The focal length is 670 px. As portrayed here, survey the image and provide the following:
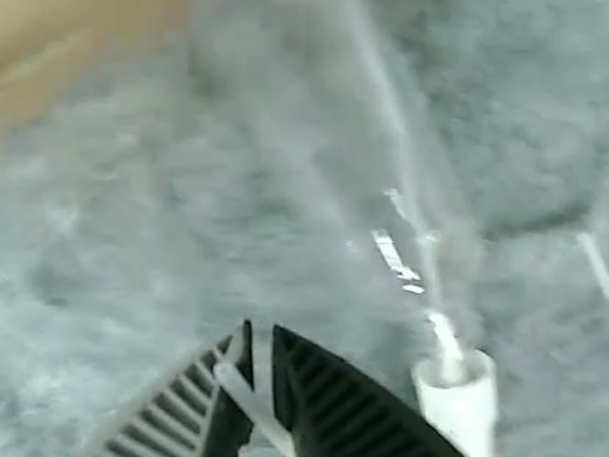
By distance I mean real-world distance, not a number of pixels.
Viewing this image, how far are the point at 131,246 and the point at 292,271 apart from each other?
1.86 inches

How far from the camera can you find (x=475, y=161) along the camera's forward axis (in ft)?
0.613

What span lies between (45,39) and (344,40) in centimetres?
8.0

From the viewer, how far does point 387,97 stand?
185mm

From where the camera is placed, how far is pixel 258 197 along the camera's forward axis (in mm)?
193

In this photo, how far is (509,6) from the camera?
0.178m

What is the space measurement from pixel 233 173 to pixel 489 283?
8.1 centimetres

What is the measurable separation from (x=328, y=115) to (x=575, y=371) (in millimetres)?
107

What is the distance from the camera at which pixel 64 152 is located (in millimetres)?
192

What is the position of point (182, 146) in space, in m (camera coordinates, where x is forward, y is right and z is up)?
(0.191, -0.034, 0.023)

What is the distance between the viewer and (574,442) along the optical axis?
0.205 meters

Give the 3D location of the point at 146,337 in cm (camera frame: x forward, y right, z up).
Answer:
(20.3, -4.8, -3.3)

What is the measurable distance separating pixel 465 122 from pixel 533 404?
8.9 centimetres

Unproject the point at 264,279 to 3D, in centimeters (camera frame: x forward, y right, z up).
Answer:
(19.8, -1.2, -1.5)

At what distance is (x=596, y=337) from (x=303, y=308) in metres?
0.088

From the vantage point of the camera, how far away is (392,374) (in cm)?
20.2

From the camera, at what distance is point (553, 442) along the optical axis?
0.205m

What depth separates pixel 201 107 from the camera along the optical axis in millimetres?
188
